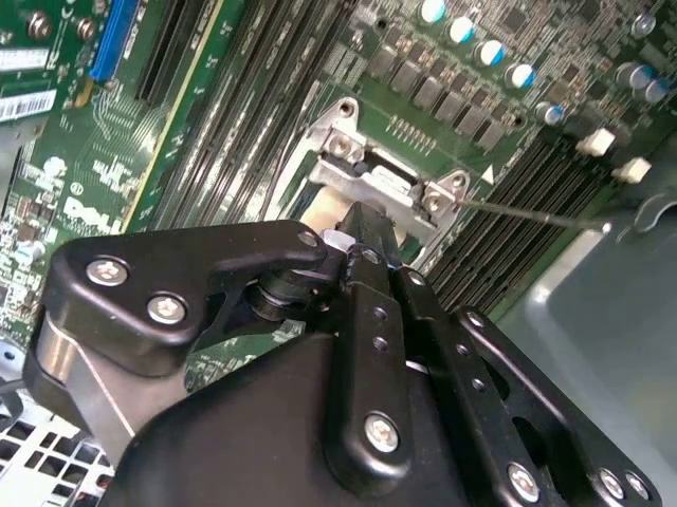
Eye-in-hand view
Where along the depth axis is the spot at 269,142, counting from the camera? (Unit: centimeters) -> 17.1 centimeters
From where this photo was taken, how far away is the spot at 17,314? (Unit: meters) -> 0.210 meters
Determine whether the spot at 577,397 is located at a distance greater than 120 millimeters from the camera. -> yes
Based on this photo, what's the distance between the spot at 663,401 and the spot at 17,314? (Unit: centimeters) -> 27.7 centimeters
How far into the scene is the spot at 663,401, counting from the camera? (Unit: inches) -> 5.1 inches
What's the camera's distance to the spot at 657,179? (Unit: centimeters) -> 17.1 centimeters
